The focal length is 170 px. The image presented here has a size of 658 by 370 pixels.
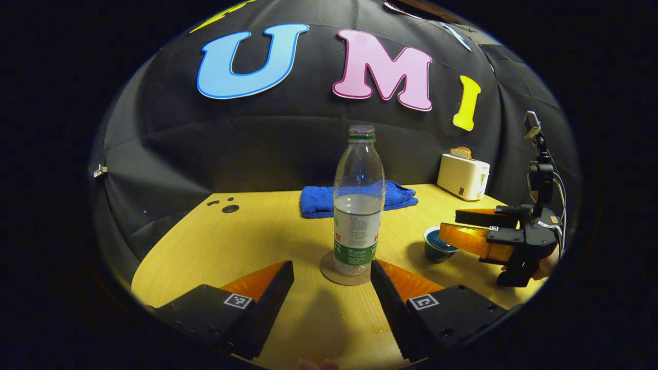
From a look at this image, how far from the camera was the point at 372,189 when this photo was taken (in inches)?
6.48

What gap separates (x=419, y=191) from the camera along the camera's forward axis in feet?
1.90

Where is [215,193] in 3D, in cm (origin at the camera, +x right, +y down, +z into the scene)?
(-41.5, 2.3, 48.3)

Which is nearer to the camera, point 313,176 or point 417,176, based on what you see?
point 313,176

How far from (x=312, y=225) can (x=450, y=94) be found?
28.43 inches

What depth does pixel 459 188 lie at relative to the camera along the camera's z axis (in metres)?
0.52

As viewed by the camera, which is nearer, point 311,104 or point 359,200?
point 359,200

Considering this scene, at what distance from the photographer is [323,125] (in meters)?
0.43

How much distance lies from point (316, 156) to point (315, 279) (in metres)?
0.37

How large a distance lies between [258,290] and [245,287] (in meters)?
0.01

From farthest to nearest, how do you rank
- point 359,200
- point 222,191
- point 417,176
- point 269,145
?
point 417,176
point 222,191
point 269,145
point 359,200

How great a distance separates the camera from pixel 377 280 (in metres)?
0.12

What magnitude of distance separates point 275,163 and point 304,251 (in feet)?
1.02

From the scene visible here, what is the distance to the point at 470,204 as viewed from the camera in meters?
0.46

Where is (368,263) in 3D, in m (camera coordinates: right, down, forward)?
(0.049, 0.117, 0.205)

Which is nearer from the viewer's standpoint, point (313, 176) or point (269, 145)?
point (269, 145)

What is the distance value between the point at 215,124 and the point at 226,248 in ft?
1.23

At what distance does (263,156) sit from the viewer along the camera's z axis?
44.6cm

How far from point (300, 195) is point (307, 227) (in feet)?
0.60

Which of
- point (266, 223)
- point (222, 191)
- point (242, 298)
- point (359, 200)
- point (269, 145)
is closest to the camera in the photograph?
point (242, 298)

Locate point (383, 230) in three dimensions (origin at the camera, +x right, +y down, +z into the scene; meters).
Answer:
(0.108, 0.103, 0.339)

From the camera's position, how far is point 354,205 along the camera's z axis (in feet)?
0.56

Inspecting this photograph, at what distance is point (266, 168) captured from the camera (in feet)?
1.54
